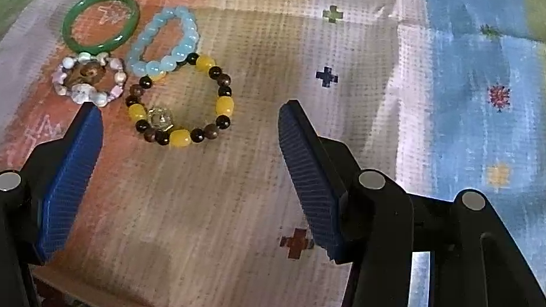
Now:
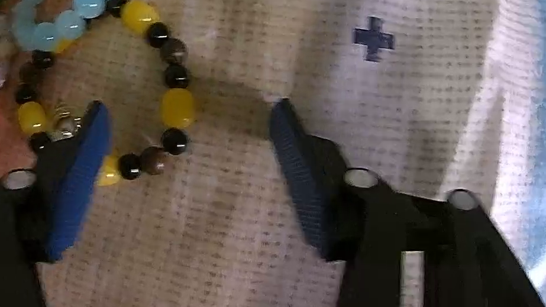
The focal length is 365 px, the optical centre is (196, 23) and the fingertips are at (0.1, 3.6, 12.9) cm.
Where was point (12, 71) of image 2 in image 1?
[125, 88]
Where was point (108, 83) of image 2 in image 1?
[185, 96]
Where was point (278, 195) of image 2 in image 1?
[276, 151]
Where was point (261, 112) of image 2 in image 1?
[268, 110]
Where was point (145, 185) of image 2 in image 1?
[204, 147]
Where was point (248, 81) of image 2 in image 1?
[260, 95]
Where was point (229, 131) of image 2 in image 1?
[251, 119]
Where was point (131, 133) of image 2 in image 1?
[197, 121]
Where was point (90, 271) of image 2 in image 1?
[166, 197]
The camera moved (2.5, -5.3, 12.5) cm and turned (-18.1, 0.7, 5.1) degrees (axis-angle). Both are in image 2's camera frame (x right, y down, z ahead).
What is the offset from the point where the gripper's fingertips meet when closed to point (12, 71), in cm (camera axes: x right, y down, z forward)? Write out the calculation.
Same point in image 1: (125, 88)
Lens distortion: too large to triangulate
Depth ~ 15.2 cm
Right of the camera ~ -8.5 cm
Down from the camera ~ 2.2 cm
From the fingertips = (right, down, depth) - fingertips = (-8.5, 2.2, 15.2) - (0.1, 3.6, 12.9) = (-8.6, -1.4, 2.3) cm
Between the fingers? no
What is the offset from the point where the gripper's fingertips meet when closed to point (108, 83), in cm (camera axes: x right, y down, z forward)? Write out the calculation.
Same point in image 1: (185, 96)
Lens distortion: small
With the camera's turn undone = (185, 96) rotated by (18.1, -0.7, -5.1) degrees = (182, -19)
Disparity in y = -19 - 83 = -102 px
Pixels from centre = -19 - 23 = -42 px
Depth = (focal length * move down - pixels from centre * move ahead) / disparity = (365 * (-5.3) - (-42) * 12.5) / (-102) = (-1934.5 - (-525)) / (-102) = -1409.5 / (-102) = 13.8 cm
Right of the camera = (x - centre x) * depth / focal length = (108 - 196) * 13.8 / 365 = -3.3 cm
Down from the camera = (y - centre y) * depth / focal length = (83 - 23) * 13.8 / 365 = 2.3 cm
From the fingertips = (right, down, depth) - fingertips = (-3.3, 2.3, 13.8) - (0.1, 3.6, 12.9) = (-3.4, -1.3, 0.9) cm
Between the fingers? maybe
